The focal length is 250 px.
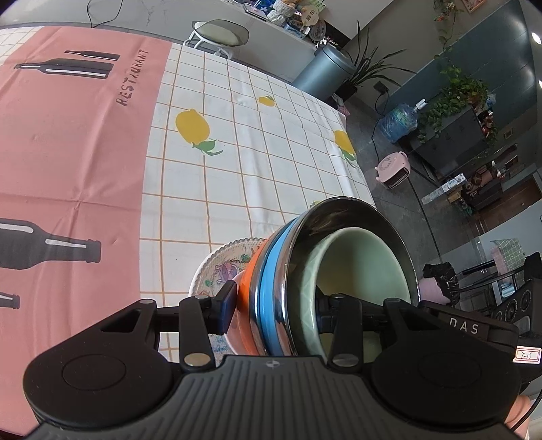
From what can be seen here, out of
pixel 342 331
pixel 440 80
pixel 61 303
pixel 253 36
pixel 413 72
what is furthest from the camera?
pixel 440 80

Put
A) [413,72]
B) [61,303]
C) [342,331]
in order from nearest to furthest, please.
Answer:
[342,331], [61,303], [413,72]

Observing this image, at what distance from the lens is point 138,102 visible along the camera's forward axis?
25.4 centimetres

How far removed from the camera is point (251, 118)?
1.188 feet

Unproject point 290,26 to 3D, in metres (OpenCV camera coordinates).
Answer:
(0.115, -1.207, 1.169)

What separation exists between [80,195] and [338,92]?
181.6 cm

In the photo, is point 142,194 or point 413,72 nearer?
point 142,194

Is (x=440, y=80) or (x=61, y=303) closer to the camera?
(x=61, y=303)

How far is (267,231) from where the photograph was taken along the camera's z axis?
11.02 inches

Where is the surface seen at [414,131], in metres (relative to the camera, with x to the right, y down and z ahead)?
(1.455, -0.975, 2.159)

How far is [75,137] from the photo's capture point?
0.619 ft

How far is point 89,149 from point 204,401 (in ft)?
0.829

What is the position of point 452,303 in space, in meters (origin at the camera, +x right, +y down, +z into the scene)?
(0.888, 0.379, 0.971)

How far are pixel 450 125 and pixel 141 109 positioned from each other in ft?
8.729

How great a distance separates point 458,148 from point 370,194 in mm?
2781

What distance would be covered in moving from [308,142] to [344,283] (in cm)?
31.8

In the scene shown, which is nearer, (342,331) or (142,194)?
(342,331)

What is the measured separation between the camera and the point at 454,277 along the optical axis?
1080 mm

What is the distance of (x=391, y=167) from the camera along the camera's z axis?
56.36 inches

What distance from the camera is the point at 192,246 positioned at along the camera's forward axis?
8.75 inches

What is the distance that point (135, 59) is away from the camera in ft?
0.923

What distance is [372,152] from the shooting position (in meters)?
1.701

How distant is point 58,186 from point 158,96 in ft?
0.590
